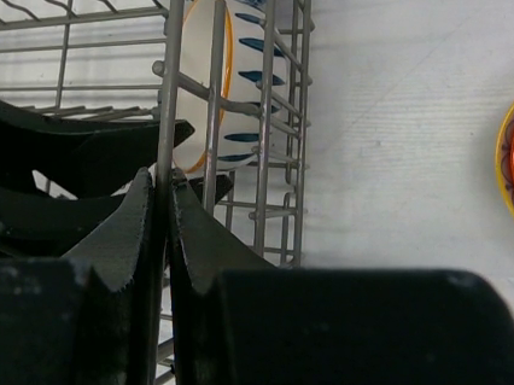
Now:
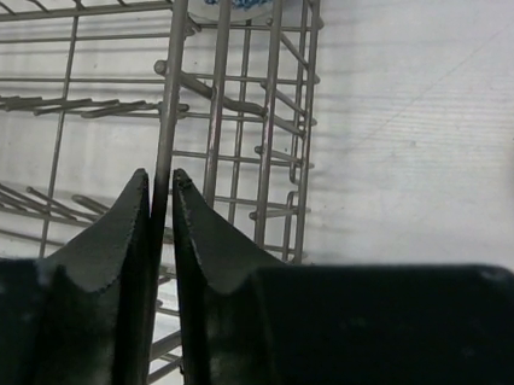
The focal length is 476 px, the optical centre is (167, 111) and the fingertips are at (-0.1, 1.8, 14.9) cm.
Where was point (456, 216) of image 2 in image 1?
[422, 212]
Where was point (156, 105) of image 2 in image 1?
[150, 110]
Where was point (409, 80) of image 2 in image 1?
[373, 82]
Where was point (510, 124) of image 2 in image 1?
[467, 120]
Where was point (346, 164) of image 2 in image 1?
[321, 165]
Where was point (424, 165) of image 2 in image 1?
[389, 164]
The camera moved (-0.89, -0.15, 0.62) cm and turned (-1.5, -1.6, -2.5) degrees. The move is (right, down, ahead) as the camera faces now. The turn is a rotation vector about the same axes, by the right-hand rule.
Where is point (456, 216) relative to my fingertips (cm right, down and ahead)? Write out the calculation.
In image 1: (422, 212)
Lens distortion: too large to triangulate
Depth by eye ≈ 30.5 cm
Right of the camera ≈ 18.8 cm
Down from the camera ≈ 6.8 cm
From the fingertips = (right, down, depth) − fingertips = (18.8, 6.8, 30.5) − (-0.1, 1.8, 14.9) = (18.9, 5.0, 15.6) cm
Would closing now pinch that exact spot? no
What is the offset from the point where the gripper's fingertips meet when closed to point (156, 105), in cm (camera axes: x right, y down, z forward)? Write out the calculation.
In image 1: (150, 110)
Lens distortion: small
With the camera's turn undone = (150, 110) rotated by (1.5, 1.6, 2.5) degrees = (164, 97)
Shift in x = 164 − 156 = 8 px, too small to triangulate
Depth by eye ≈ 40.4 cm
Right of the camera = (x − centre x) × depth / focal length = (156 − 167) × 40.4 / 476 = -0.9 cm
Down from the camera = (y − centre y) × depth / focal length = (105 − 111) × 40.4 / 476 = -0.5 cm
From the fingertips = (right, down, depth) − fingertips = (-0.9, -0.5, 40.4) − (-0.1, 1.8, 14.9) = (-0.8, -2.3, 25.5) cm
Would closing now pinch that exact spot? no
